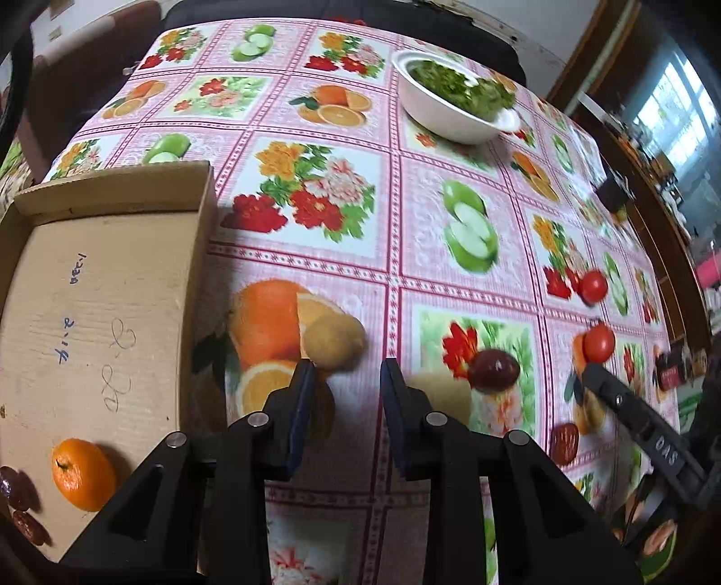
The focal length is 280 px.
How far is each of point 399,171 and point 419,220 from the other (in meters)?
0.049

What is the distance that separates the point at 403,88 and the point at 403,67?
0.086ft

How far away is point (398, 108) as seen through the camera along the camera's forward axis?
248mm

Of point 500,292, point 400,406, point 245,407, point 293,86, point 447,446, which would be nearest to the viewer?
point 447,446

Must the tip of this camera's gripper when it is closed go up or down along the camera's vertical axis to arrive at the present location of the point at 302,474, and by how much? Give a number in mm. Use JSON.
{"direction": "down", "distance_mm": 48}

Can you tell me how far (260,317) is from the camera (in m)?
0.136

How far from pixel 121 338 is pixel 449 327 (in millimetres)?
183

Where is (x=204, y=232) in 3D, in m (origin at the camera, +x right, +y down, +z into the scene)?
(-0.072, -0.032, 0.126)

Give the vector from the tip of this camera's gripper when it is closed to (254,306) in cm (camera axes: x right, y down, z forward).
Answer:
(-4.7, -2.9, 0.7)

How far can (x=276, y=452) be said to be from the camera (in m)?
0.069

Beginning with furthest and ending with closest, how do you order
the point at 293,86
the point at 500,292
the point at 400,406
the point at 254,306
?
1. the point at 293,86
2. the point at 500,292
3. the point at 254,306
4. the point at 400,406

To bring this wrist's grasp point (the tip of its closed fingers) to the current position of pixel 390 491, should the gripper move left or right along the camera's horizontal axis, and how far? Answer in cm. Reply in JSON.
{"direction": "right", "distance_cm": 2.2}

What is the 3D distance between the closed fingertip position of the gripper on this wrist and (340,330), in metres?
0.018

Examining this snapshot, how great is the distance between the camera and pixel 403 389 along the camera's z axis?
0.313 feet

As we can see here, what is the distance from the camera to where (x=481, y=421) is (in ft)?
0.436

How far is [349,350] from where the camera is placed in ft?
0.435

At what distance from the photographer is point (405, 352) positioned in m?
0.143

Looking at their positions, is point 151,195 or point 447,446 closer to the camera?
point 447,446

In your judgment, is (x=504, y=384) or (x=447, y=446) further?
(x=504, y=384)

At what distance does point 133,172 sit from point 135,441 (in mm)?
145

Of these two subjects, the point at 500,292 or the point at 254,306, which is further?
the point at 500,292

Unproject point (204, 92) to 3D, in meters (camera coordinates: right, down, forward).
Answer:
(-0.152, -0.216, 0.208)

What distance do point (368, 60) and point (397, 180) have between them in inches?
8.53

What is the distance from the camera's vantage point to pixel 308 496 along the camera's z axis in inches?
4.07

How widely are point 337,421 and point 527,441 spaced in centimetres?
8.6

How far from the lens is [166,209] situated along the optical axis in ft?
0.469

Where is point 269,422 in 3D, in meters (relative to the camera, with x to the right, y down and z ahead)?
(-0.024, 0.039, 0.077)
